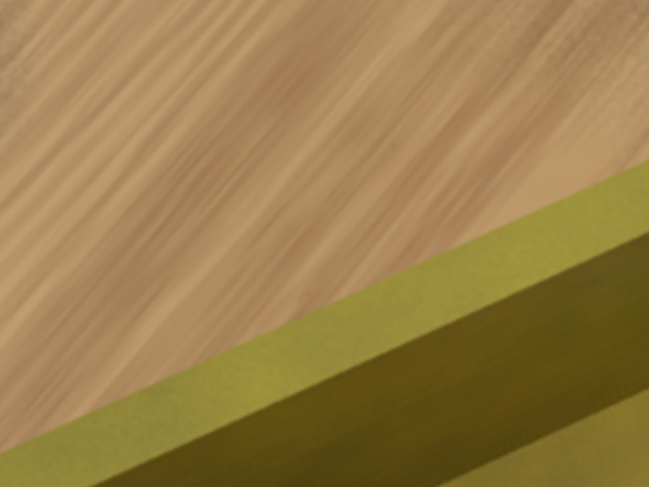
Query: Find the depth of the surface at (513, 201).
Result: 0.579 meters
Query: Find the depth of the surface at (465, 282).
Result: 0.443 meters
Query: Find the depth of the surface at (75, 324).
Result: 0.567 meters
Query: Find the depth of the surface at (412, 236).
Result: 0.576 meters
Query: Find the depth of the surface at (624, 148).
Result: 0.584 meters
